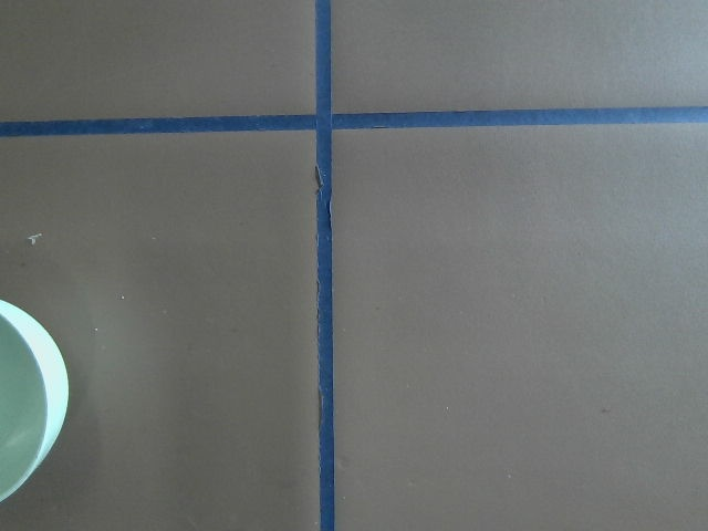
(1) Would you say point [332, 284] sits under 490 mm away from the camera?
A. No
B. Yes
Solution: B
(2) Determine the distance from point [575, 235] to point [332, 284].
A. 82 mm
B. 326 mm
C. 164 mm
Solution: C
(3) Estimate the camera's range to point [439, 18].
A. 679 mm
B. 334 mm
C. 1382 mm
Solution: B
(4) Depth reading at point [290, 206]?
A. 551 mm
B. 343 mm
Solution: B
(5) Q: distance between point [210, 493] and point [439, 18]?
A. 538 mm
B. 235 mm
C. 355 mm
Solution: C
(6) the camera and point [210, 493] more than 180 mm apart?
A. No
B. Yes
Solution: B
